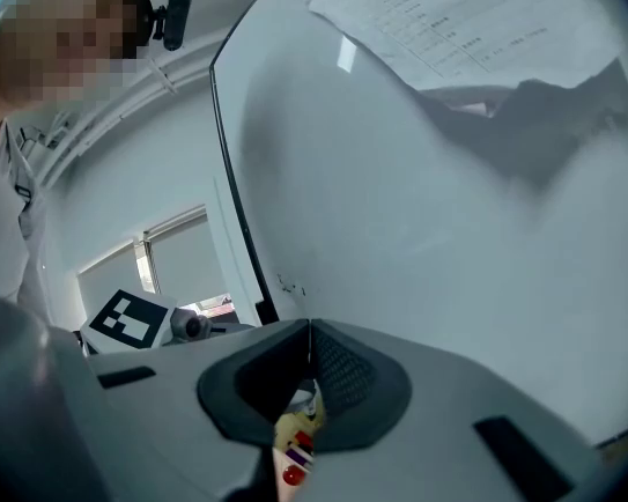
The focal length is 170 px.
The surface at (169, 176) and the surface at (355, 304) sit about 156.1 centimetres from each other.
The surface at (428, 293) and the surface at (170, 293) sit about 163.2 centimetres from each other.
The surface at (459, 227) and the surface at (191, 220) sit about 149.8 centimetres from each other.
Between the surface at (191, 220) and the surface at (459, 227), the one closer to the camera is the surface at (459, 227).
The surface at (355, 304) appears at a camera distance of 16.5 centimetres.
